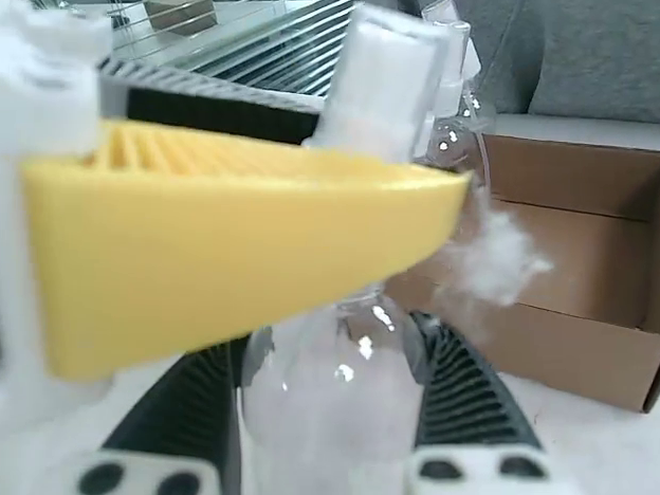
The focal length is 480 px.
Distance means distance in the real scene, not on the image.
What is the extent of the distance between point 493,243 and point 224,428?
26.1cm

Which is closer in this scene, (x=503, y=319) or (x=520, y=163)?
(x=503, y=319)

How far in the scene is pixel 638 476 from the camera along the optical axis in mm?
193

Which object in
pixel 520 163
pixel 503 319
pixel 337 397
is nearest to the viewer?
pixel 337 397

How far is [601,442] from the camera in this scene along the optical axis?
205 mm

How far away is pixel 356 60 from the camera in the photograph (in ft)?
0.27

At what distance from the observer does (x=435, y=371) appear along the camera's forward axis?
0.338ft

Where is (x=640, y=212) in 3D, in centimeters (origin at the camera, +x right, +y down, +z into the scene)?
(20.1, -2.3, 30.6)

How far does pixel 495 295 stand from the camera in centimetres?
27.6

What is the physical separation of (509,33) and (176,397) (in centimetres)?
40.1

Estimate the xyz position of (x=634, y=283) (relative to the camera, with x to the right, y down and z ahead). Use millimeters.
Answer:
(175, 21, 272)

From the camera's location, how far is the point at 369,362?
0.341 feet

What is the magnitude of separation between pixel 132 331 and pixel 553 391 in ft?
0.73

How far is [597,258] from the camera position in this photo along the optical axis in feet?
0.95

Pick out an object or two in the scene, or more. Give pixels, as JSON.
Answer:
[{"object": "clear bottle", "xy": [332, 409]}]

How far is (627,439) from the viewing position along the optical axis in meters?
0.20

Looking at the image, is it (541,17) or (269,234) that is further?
(541,17)

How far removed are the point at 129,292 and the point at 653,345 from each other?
0.686 ft
